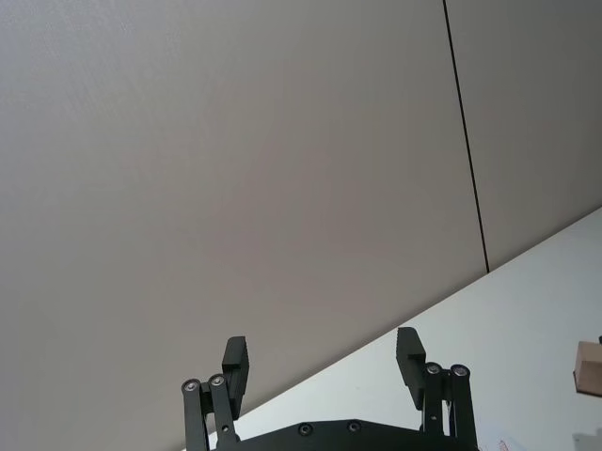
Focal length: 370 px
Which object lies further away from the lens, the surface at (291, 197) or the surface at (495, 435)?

the surface at (291, 197)

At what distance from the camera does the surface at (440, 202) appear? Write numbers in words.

fifty-two centimetres

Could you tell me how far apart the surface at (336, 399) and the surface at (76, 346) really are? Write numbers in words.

twenty-five centimetres

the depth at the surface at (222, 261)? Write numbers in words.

thirty-nine centimetres

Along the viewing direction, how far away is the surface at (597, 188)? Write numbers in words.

sixty-nine centimetres

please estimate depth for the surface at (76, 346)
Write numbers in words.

thirty-five centimetres

